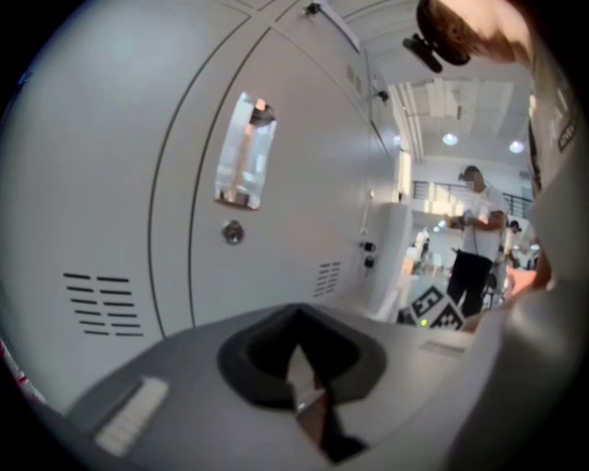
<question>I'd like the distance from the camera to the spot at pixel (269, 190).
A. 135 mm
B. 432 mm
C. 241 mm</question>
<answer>A. 135 mm</answer>
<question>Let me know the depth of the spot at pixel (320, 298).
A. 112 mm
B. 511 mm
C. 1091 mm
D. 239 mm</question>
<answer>D. 239 mm</answer>
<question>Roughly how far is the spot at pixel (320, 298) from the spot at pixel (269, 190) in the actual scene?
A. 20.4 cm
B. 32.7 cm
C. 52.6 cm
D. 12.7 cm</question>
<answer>A. 20.4 cm</answer>
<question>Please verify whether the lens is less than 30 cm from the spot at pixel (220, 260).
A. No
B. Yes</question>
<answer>B. Yes</answer>
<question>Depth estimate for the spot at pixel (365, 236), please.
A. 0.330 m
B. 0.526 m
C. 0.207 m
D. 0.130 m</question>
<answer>A. 0.330 m</answer>
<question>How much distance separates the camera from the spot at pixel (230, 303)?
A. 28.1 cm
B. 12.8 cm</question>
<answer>B. 12.8 cm</answer>
